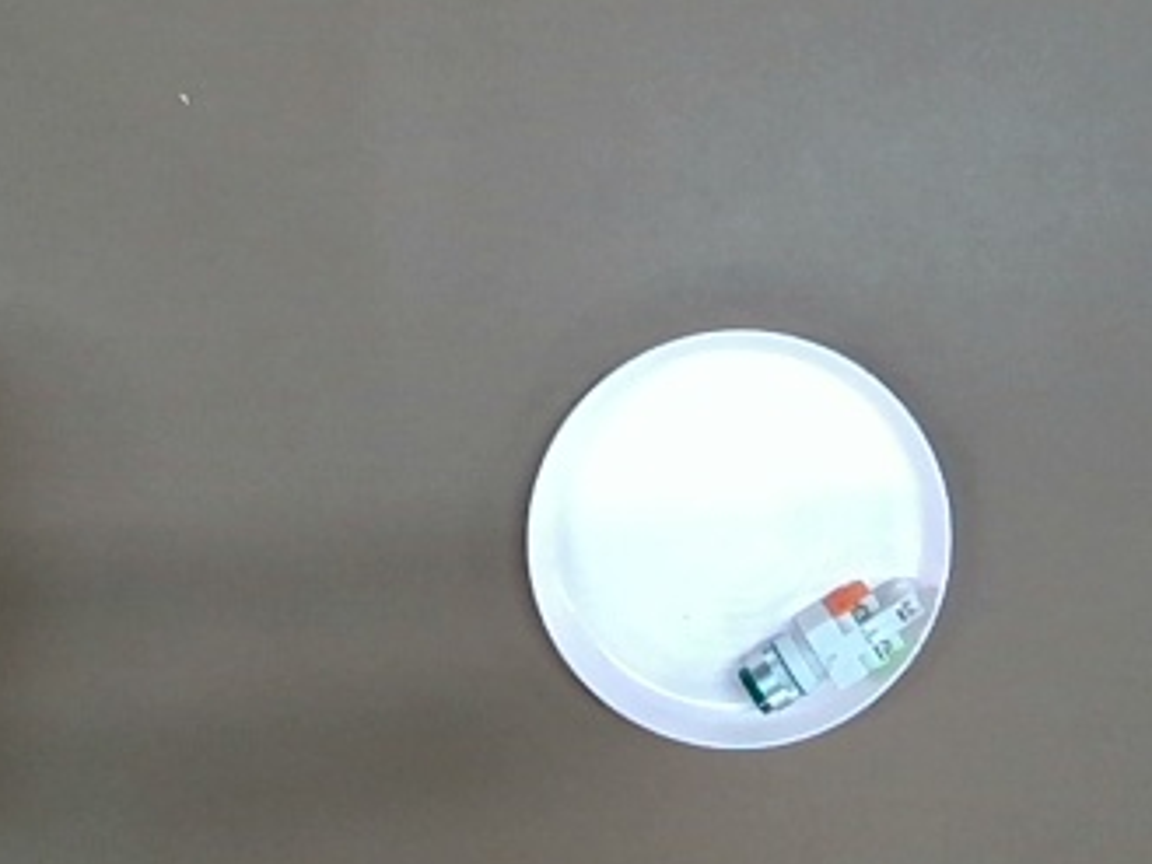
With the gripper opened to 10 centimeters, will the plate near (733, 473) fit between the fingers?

no

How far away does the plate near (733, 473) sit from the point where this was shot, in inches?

approx. 23.7 inches

